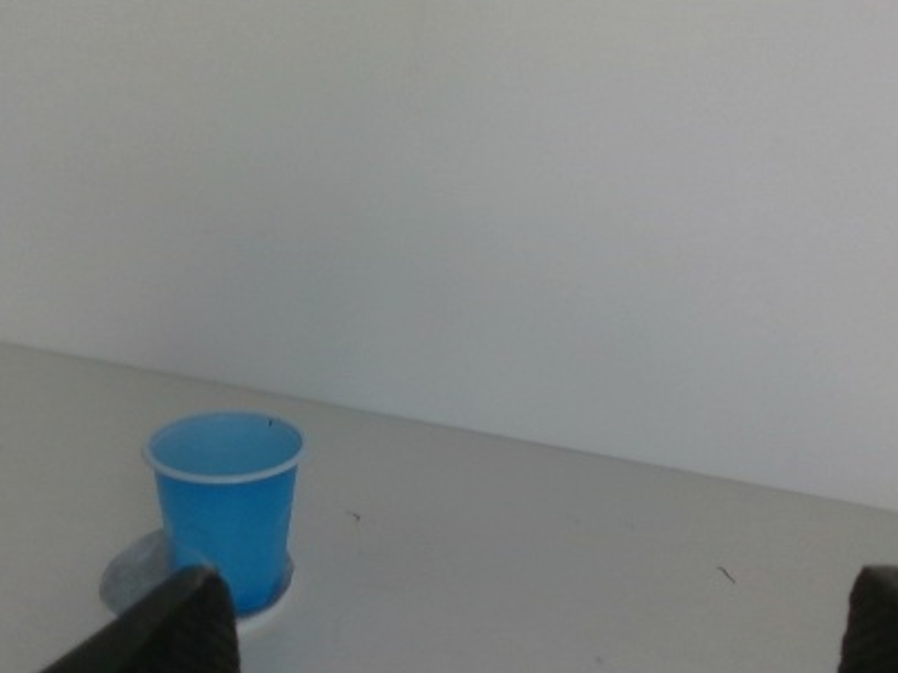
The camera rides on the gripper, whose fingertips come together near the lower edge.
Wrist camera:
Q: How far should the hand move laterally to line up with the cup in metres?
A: left 0.132
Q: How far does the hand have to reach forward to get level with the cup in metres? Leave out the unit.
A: 0.318
